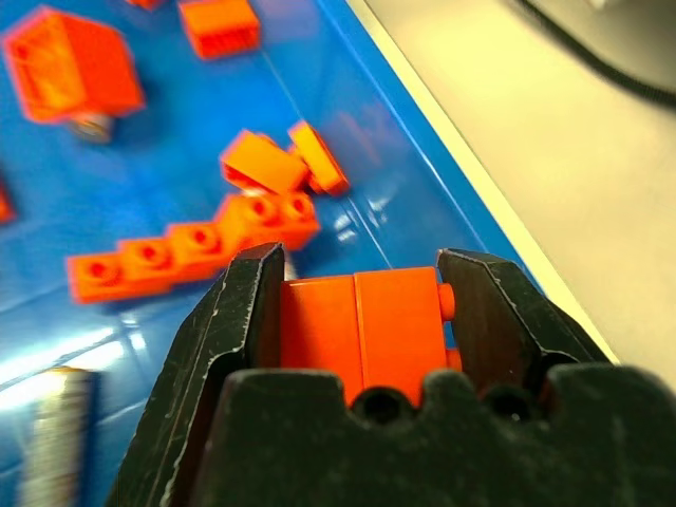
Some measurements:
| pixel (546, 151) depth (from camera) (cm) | 20.1 |
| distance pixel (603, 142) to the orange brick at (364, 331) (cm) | 18.7 |
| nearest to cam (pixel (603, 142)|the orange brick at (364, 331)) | orange brick at (364, 331) |
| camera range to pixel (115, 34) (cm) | 17.7 |
